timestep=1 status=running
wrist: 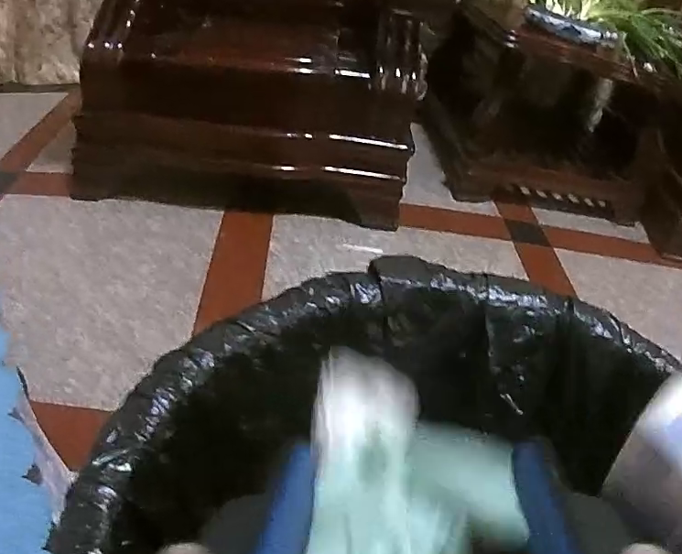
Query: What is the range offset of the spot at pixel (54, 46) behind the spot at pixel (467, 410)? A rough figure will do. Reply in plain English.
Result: The difference in camera distance, the spot at pixel (54, 46) minus the spot at pixel (467, 410), is 60 inches.
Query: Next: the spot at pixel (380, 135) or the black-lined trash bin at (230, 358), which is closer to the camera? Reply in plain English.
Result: Between the spot at pixel (380, 135) and the black-lined trash bin at (230, 358), the lens is nearest to the black-lined trash bin at (230, 358).
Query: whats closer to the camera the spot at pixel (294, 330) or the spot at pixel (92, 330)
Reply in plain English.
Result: In the comparison between the spot at pixel (294, 330) and the spot at pixel (92, 330), the closer to the camera is the spot at pixel (294, 330).
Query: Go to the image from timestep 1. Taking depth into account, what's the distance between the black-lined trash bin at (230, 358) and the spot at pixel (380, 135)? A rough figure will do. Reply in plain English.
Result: A straight line from the black-lined trash bin at (230, 358) to the spot at pixel (380, 135) would be 42 inches long.
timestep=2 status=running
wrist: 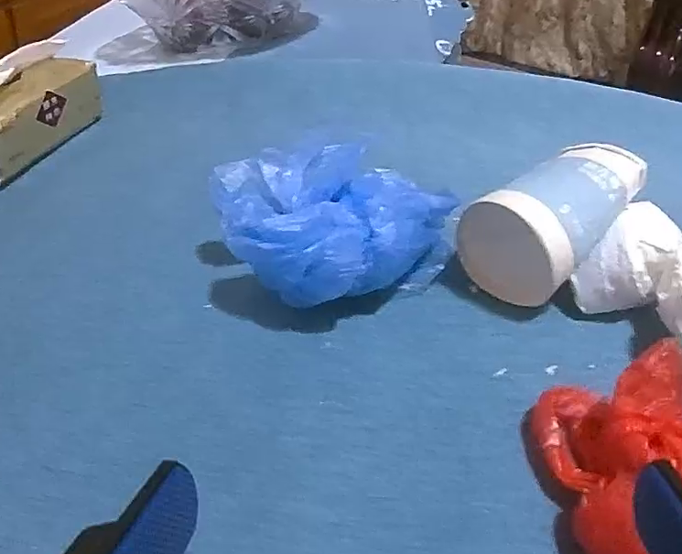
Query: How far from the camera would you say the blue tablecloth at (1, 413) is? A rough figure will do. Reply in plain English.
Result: The blue tablecloth at (1, 413) sits 8 inches from the camera.
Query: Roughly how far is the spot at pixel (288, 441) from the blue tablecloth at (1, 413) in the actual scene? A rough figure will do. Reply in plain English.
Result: A straight line from the spot at pixel (288, 441) to the blue tablecloth at (1, 413) would be 5 inches long.
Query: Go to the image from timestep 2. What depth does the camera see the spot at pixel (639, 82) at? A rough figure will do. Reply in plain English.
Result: Along the camera's viewing axis, the spot at pixel (639, 82) is 44 inches out.
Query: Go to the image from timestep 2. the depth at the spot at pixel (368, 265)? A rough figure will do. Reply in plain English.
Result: The spot at pixel (368, 265) lies at roughly 9 inches from the camera.
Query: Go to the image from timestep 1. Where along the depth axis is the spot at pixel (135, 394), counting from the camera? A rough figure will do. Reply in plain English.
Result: The camera depth at the spot at pixel (135, 394) is 8 inches.
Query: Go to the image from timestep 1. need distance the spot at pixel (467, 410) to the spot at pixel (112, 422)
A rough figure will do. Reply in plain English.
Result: The spot at pixel (112, 422) lies at a distance from the spot at pixel (467, 410) of about 8 inches.
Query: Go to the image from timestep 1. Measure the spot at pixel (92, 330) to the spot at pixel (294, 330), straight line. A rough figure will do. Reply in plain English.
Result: The estimated distance from the spot at pixel (294, 330) to the spot at pixel (92, 330) is 32 inches.
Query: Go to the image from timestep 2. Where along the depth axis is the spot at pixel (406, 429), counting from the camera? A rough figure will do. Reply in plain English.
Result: From where the picture was taken, the spot at pixel (406, 429) is about 8 inches away.
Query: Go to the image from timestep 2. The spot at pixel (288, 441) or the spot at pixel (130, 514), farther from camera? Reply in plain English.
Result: Comparing how far the spot at pixel (288, 441) and the spot at pixel (130, 514) are from the camera, the farther is the spot at pixel (288, 441).
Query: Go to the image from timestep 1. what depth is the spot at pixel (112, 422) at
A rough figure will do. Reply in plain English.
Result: The distance from the camera to the spot at pixel (112, 422) comes out to 8 inches.
